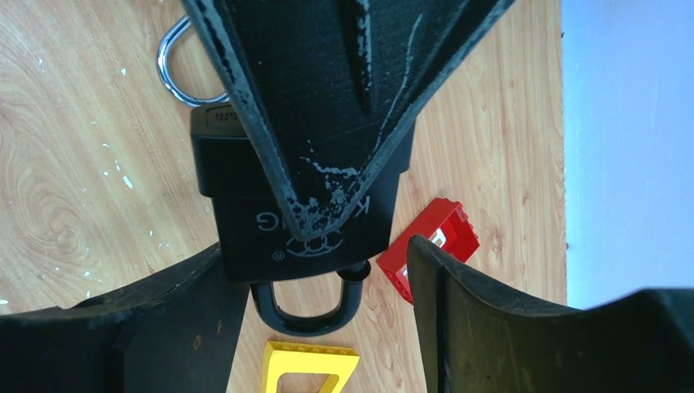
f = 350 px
point [655, 26] distance from point [22, 273] (mm) = 595
distance from camera to point [51, 275] (mm) = 220
point [184, 278] to point [38, 86] straight line (mm) = 193
farthest of point [625, 308] and point [184, 278] = point [184, 278]
point [22, 273]/point [655, 26] closer to camera = point [22, 273]
point [625, 308] ↔ point [448, 322] distance (mm) = 54
point [448, 322] z-depth (mm) = 86
depth of point [38, 86] (mm) = 200
